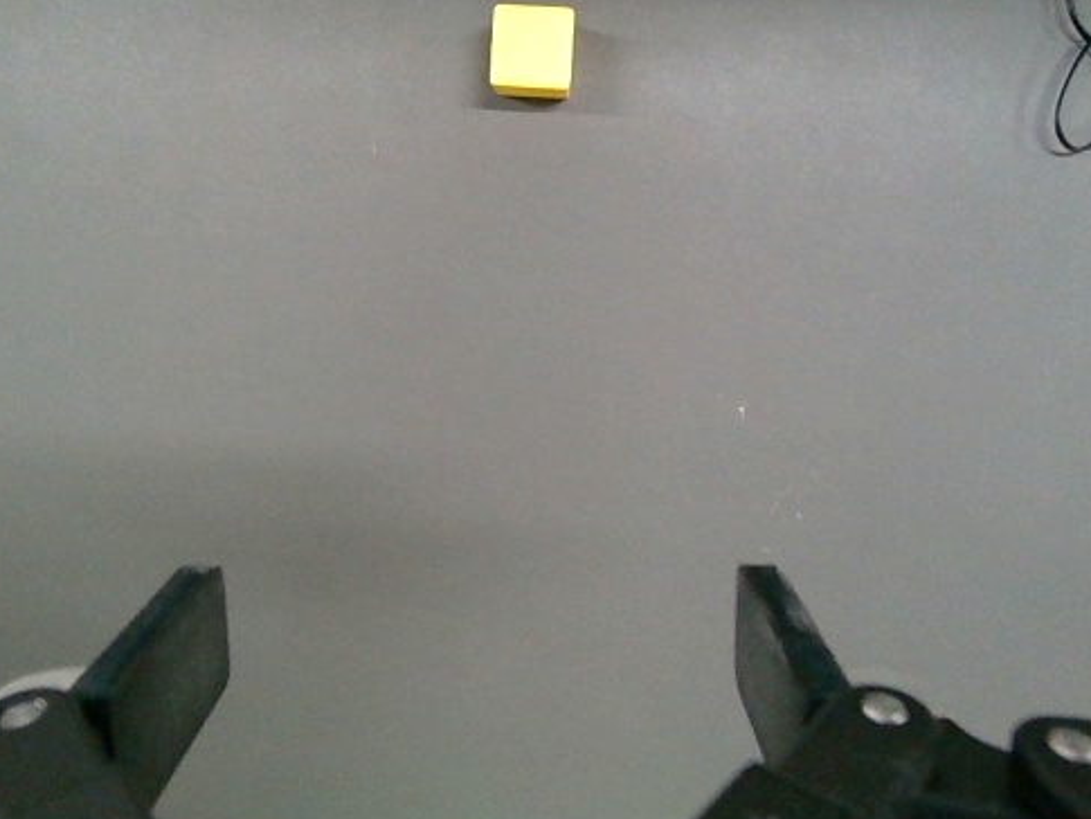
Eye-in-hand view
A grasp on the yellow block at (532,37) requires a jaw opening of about 5.0 cm.
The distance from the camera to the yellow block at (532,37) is 53.5 cm.
